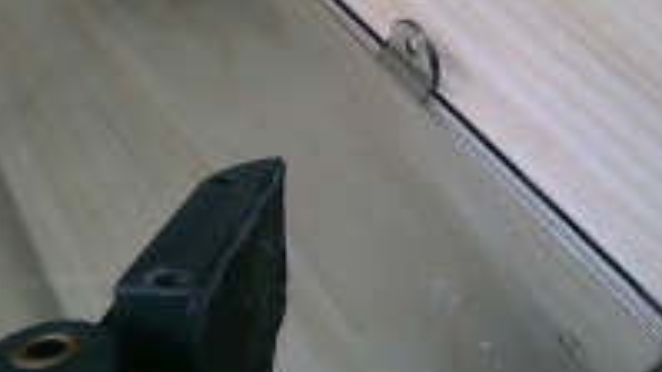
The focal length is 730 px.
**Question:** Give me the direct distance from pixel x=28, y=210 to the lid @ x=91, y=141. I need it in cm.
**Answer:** roughly 2.3 centimeters

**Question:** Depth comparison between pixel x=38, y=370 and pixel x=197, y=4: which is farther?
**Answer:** pixel x=197, y=4

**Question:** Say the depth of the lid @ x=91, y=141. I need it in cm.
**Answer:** roughly 19.9 centimeters

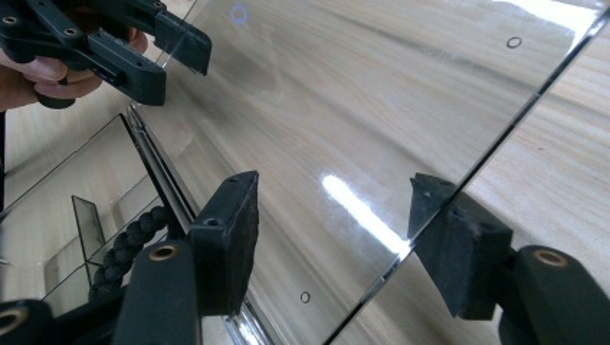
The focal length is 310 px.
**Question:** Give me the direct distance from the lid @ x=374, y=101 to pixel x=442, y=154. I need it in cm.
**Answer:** roughly 5.2 centimeters

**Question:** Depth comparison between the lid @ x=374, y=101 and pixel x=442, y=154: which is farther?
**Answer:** the lid @ x=374, y=101

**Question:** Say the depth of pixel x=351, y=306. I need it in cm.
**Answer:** roughly 12.9 centimeters

